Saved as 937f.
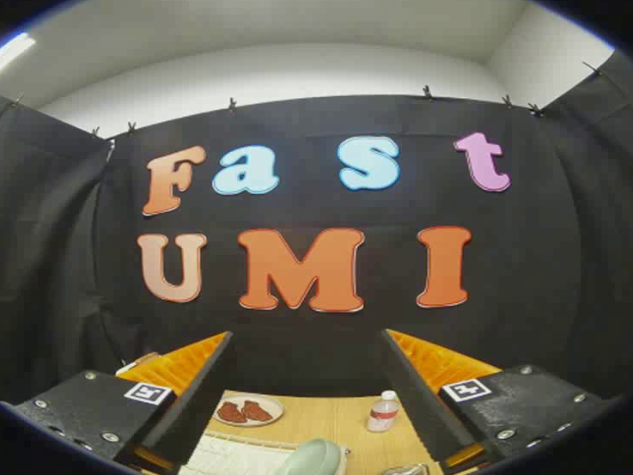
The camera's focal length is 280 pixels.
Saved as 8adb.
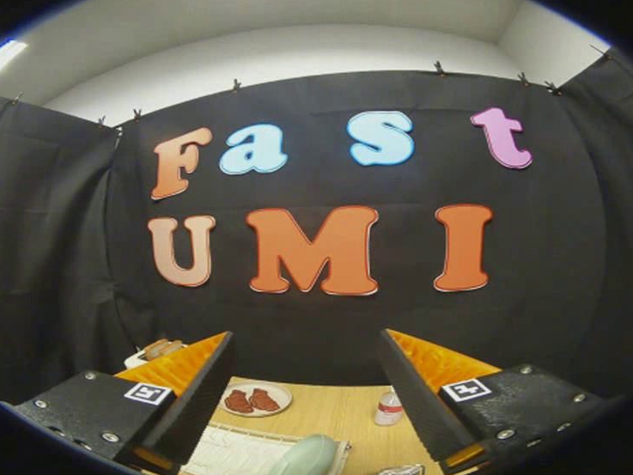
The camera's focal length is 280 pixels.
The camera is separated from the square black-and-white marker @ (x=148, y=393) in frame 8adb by 6 cm.
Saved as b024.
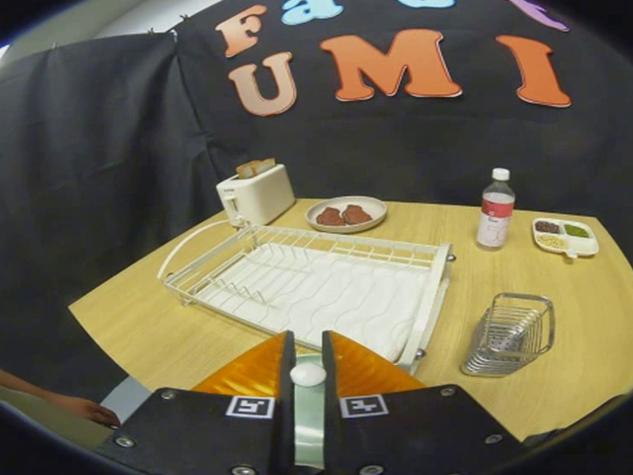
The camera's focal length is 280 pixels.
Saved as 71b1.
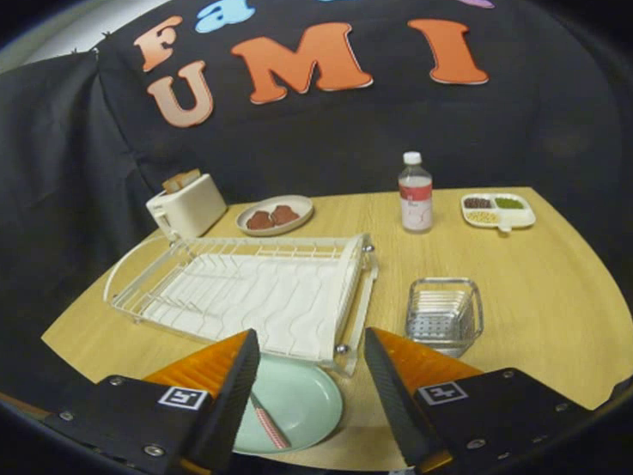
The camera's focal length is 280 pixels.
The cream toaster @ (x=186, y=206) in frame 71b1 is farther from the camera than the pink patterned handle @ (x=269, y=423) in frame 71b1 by 39 cm.
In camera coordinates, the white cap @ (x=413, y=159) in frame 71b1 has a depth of 43 cm.
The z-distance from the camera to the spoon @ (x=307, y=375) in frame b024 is 10 cm.
